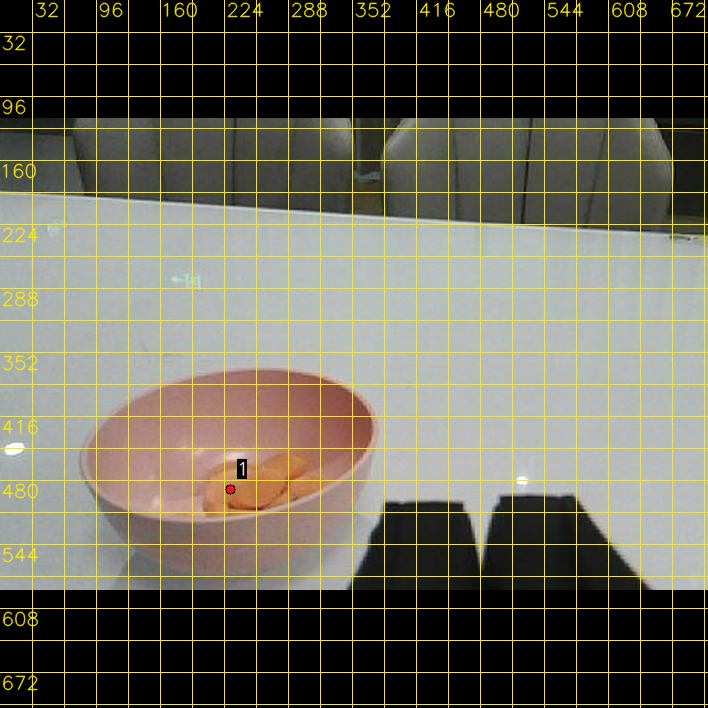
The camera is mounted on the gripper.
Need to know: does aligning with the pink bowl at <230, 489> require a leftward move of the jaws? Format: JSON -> {"estimate": true}
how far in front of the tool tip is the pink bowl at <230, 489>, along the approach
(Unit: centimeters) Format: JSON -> {"estimate_cm": 23.3}
